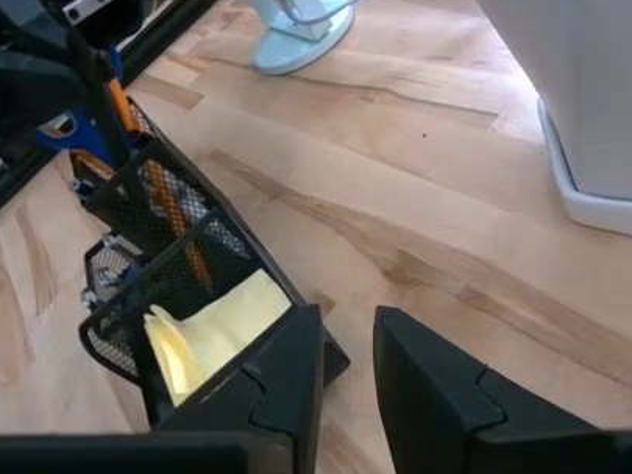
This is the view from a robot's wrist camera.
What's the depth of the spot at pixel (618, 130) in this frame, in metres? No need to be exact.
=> The camera sees the spot at pixel (618, 130) at a depth of 0.17 m.
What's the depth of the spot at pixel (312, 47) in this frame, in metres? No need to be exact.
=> The camera sees the spot at pixel (312, 47) at a depth of 0.44 m.
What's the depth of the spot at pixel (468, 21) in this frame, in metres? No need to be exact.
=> The camera sees the spot at pixel (468, 21) at a depth of 0.37 m.
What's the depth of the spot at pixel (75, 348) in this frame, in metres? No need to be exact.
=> The camera sees the spot at pixel (75, 348) at a depth of 0.37 m.
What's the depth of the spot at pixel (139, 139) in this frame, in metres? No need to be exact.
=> The camera sees the spot at pixel (139, 139) at a depth of 0.26 m.
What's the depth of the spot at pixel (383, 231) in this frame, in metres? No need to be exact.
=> The camera sees the spot at pixel (383, 231) at a depth of 0.29 m.
